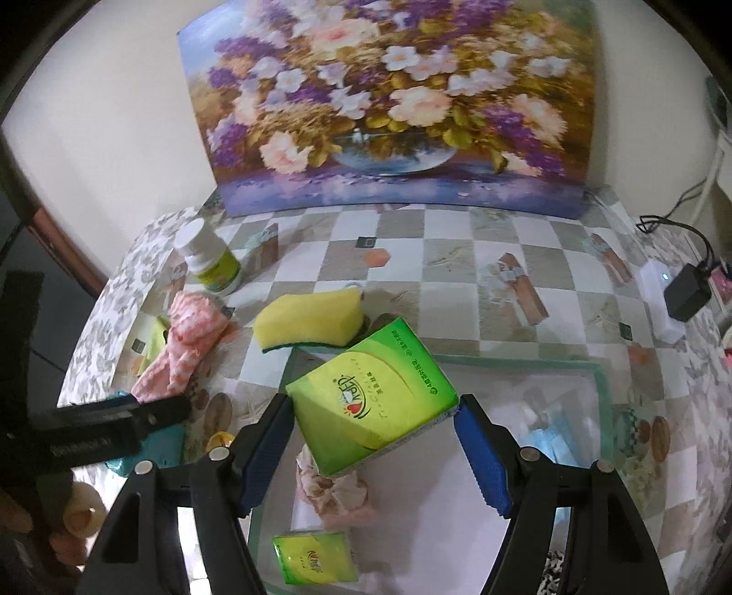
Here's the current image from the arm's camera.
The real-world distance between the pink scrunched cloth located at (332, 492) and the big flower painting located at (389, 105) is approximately 0.416 m.
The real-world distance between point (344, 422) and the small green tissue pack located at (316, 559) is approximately 0.155 m.
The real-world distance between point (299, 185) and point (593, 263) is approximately 0.435 m.
